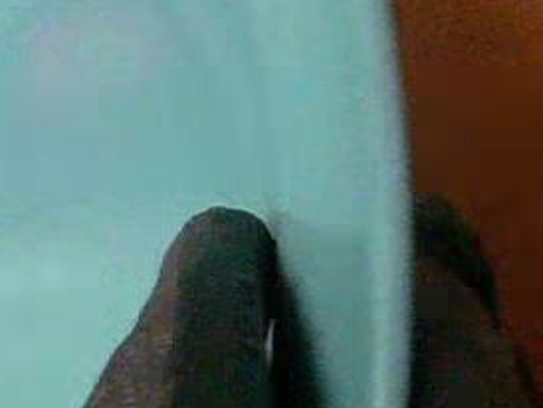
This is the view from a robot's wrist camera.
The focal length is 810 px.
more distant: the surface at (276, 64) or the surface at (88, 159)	The surface at (88, 159)
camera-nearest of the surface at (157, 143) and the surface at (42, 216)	The surface at (157, 143)
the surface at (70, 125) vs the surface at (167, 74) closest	The surface at (167, 74)
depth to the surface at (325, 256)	3 inches
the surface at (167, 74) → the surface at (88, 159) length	1 inch
